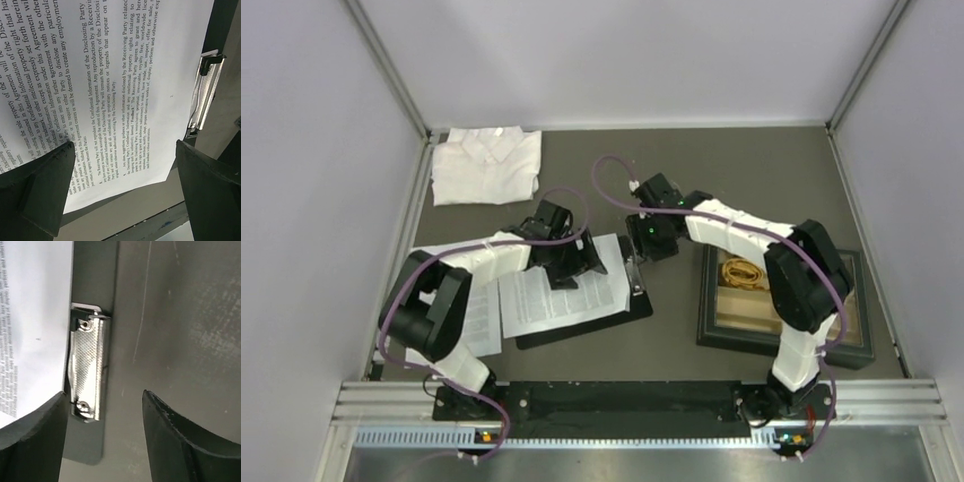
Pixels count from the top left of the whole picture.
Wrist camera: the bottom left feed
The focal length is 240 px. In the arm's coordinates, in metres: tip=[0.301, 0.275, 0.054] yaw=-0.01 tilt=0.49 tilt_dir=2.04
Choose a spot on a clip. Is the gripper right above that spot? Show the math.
Clip: pixel (89, 364)
Spot straight below the gripper: (118, 367)
Error right in the image ≈ -0.023 m
Error up in the image ≈ 0.002 m
Image right, in the arm's axes = (cos(yaw), sin(yaw)) = (cos(-0.01), sin(-0.01)) = (1.000, -0.010)
Image up, in the arm's axes = (-sin(yaw), cos(yaw)) = (0.010, 1.000)
Move = error right · image right + error up · image up = -0.023 · (1.000, -0.010) + 0.002 · (0.010, 1.000) = (-0.023, 0.002) m
Goal = tip + move = (0.301, 0.275) + (-0.023, 0.002) = (0.278, 0.277) m
Length of the move = √((-0.023)² + 0.002²) = 0.023 m
Lined up (within 0.02 m)? 0.023 ≥ 0.02, so no
